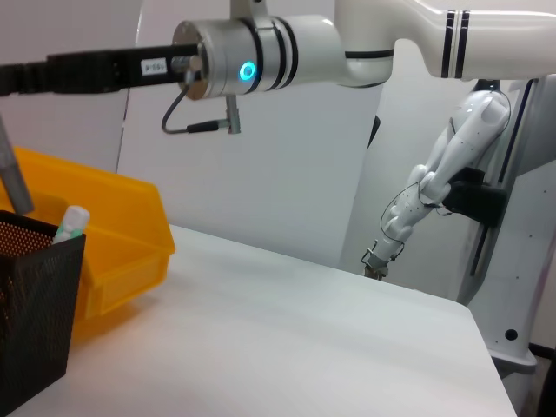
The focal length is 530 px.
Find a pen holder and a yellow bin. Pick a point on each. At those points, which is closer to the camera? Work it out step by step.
Pen holder: at (30, 304), depth ≈ 33.1 cm
Yellow bin: at (114, 252), depth ≈ 54.7 cm
Comparison: 33.1 < 54.7
Answer: pen holder
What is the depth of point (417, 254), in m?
2.527
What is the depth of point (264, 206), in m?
0.863
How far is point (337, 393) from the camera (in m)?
0.451
